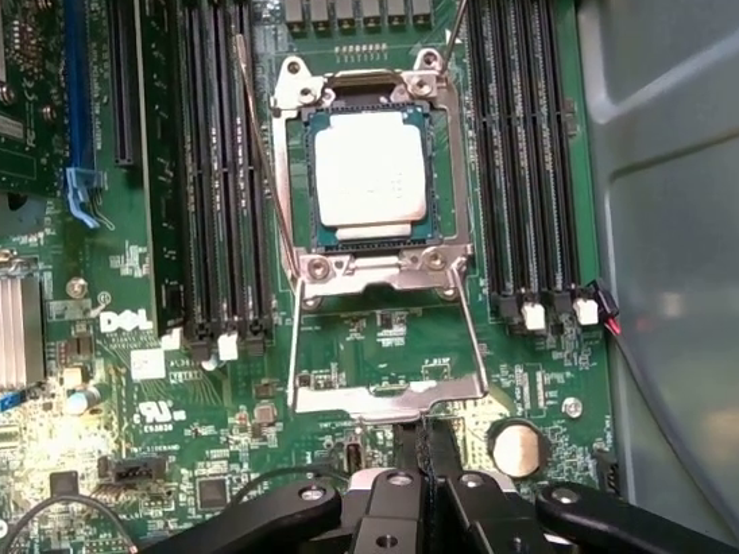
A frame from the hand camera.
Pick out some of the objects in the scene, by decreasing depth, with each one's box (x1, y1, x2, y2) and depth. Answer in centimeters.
- black memory slot: [185, 7, 221, 338]; 21.1 cm
- metal CPU socket bracket: [271, 49, 488, 422]; 20.9 cm
- cylindrical capacitor: [65, 386, 102, 415]; 20.3 cm

